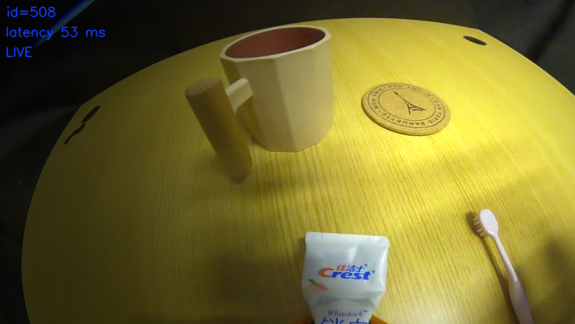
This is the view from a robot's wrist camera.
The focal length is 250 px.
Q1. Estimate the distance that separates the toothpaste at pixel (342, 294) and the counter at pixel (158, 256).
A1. Around 15.4 cm, point to point.

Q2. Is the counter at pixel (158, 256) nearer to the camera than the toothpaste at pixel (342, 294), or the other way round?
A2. The toothpaste is closer to the camera.

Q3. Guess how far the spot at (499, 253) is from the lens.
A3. Roughly 11.6 cm.

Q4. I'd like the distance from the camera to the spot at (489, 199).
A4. Close to 15.0 cm.

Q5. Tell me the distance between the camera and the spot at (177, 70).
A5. Around 39.2 cm.

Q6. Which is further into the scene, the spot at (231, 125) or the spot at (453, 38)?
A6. The spot at (453, 38) is the farther one.

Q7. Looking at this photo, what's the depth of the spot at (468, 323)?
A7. Depth: 9.7 cm.

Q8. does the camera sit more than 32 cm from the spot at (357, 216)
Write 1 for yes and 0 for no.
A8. 0

